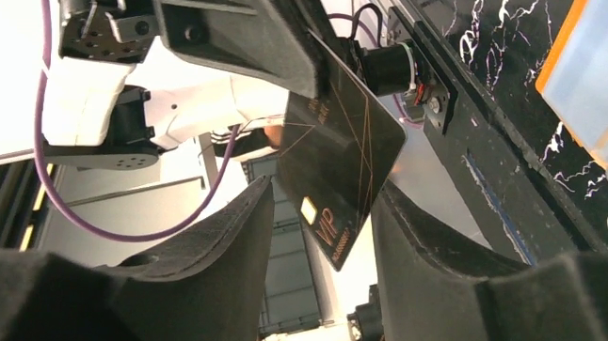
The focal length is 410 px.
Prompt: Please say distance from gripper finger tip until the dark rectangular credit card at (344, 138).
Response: 0.9 inches

